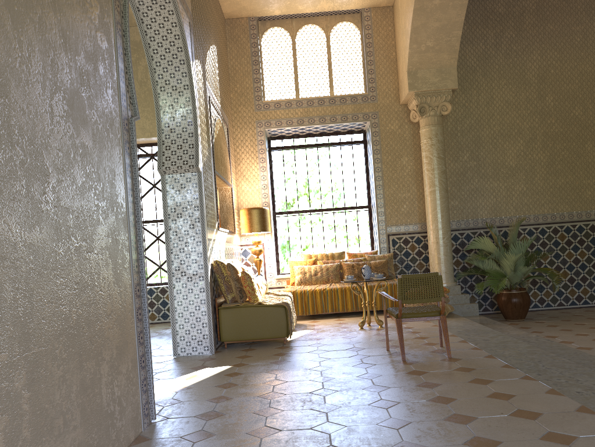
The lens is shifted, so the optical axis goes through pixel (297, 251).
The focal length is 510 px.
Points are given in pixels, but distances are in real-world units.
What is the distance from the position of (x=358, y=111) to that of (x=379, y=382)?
30.3ft

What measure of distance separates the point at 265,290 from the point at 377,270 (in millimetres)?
3358

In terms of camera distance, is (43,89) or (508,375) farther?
(508,375)

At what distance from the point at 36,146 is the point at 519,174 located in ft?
42.2

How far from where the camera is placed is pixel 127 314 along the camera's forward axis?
4795 mm

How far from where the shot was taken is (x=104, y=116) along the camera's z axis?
4.58 meters

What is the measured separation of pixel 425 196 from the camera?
42.6ft

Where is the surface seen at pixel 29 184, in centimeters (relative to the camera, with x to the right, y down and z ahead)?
(-168, -42, 322)

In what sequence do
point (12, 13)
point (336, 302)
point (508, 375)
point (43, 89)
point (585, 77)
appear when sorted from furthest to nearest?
point (585, 77) > point (336, 302) > point (508, 375) > point (43, 89) > point (12, 13)

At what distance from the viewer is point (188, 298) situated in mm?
8733

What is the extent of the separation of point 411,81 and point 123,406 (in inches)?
420

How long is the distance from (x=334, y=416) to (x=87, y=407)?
2310mm

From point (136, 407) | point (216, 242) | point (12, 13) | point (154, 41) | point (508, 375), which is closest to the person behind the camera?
point (12, 13)

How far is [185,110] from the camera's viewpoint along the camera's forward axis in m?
8.70

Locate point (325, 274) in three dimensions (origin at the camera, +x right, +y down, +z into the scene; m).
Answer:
(0.69, 0.55, 12.90)

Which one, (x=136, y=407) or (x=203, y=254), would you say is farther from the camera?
(x=203, y=254)

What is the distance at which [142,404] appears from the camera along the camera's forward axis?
16.4 feet

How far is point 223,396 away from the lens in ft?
19.8

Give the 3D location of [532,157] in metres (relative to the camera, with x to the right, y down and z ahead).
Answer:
(6.23, -2.51, 13.63)

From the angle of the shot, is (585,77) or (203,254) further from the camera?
(585,77)

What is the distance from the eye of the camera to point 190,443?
15.0ft

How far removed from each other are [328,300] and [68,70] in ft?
30.1

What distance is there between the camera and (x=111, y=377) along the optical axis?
4313 mm
